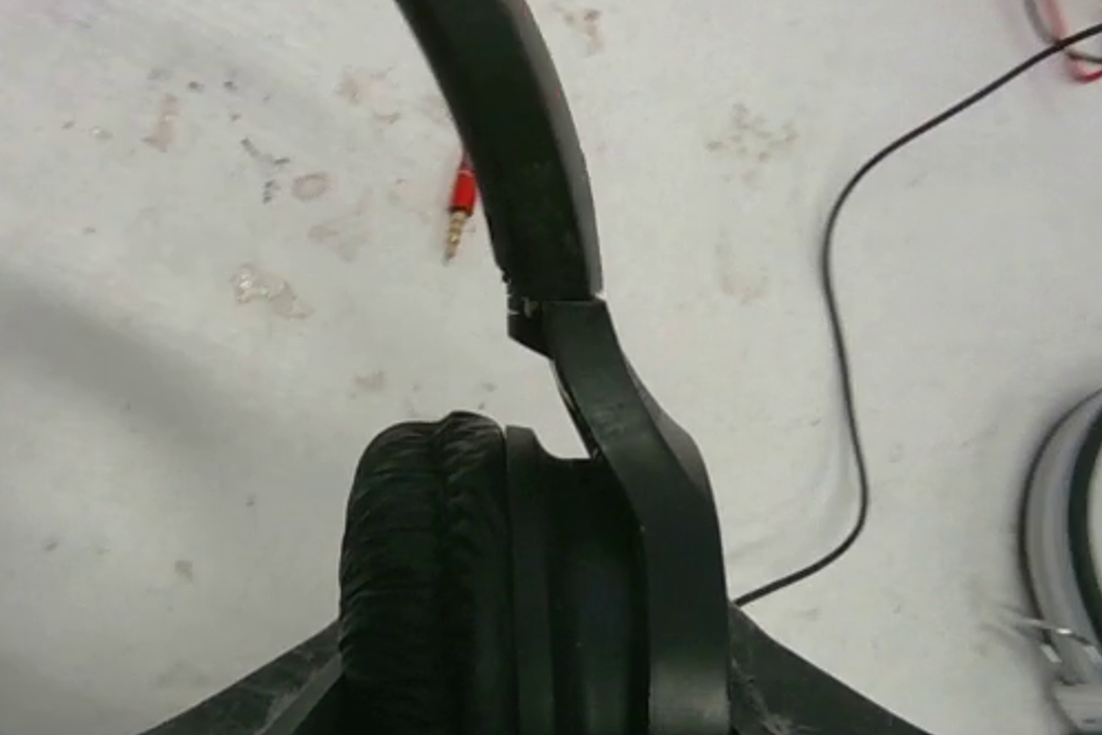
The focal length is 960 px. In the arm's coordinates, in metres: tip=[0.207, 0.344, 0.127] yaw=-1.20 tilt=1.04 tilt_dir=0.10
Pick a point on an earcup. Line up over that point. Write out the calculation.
Earcup: at (425, 645)
Spot straight below the gripper: (365, 573)
Offset right in the image: about -0.034 m (measured parallel to the ground, though from here the point appears right of the landing spot)
Offset up in the image: about -0.006 m
Image right, in the arm's axes = (cos(yaw), sin(yaw)) = (cos(-1.20), sin(-1.20)) = (0.362, -0.932)
Image up, in the arm's axes = (-sin(yaw), cos(yaw)) = (0.932, 0.362)
Move = offset right * image right + offset up * image up = -0.034 * (0.362, -0.932) + (-0.006) * (0.932, 0.362) = (-0.018, 0.030) m
Goal = tip + move = (0.207, 0.344) + (-0.018, 0.030) = (0.189, 0.374) m
Distance to move = sqrt((-0.018)^2 + 0.030^2) = 0.035 m
Lined up before the move (within 0.02 m)? 0.035 >= 0.02, so no
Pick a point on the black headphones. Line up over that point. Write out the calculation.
Black headphones: at (529, 563)
Spot straight below the gripper: (365, 573)
Offset right in the image: about -0.025 m (measured parallel to the ground, though from here the point appears right of the landing spot)
Offset up in the image: about 0.002 m
Image right, in the arm's axes = (cos(yaw), sin(yaw)) = (cos(-1.20), sin(-1.20)) = (0.362, -0.932)
Image up, in the arm's axes = (-sin(yaw), cos(yaw)) = (0.932, 0.362)
Move = offset right * image right + offset up * image up = -0.025 * (0.362, -0.932) + 0.002 * (0.932, 0.362) = (-0.007, 0.024) m
Goal = tip + move = (0.207, 0.344) + (-0.007, 0.024) = (0.200, 0.368) m
Distance to move = sqrt((-0.007)^2 + 0.024^2) = 0.025 m
Lined up before the move (within 0.02 m)? 0.025 >= 0.02, so no
